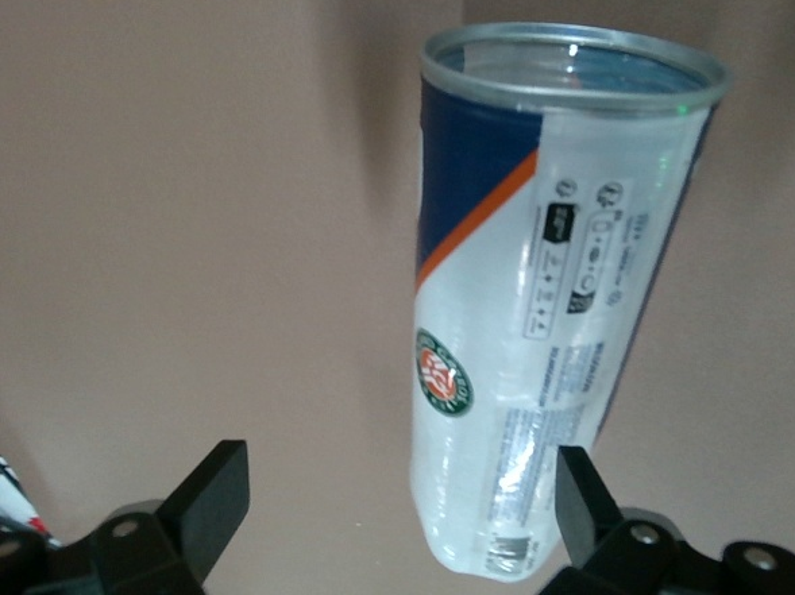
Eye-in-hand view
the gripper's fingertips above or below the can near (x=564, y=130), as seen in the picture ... below
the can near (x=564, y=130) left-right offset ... right by 3.6 centimetres
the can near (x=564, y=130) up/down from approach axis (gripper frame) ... up by 9.7 centimetres
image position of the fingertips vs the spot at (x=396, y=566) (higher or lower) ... higher
